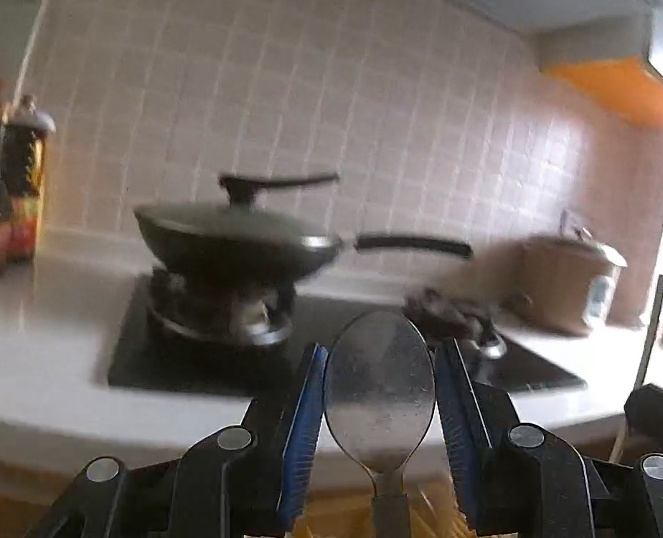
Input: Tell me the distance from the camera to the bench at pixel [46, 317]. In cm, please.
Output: roughly 50.4 cm
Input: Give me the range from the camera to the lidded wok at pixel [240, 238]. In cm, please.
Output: roughly 52.0 cm
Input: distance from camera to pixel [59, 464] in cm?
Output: roughly 31.8 cm
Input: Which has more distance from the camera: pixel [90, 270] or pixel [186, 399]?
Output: pixel [90, 270]
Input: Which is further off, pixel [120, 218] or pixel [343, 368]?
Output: pixel [120, 218]
